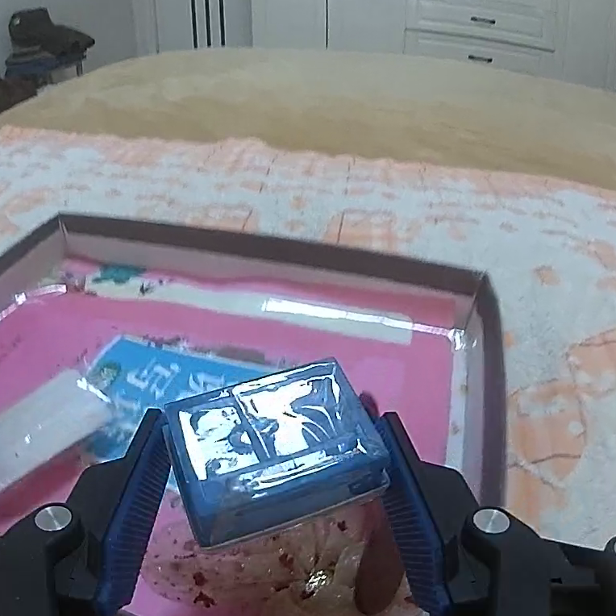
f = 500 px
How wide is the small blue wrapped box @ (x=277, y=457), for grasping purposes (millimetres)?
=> 42 millimetres.
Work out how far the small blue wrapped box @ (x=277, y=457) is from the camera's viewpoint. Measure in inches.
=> 3.7 inches.
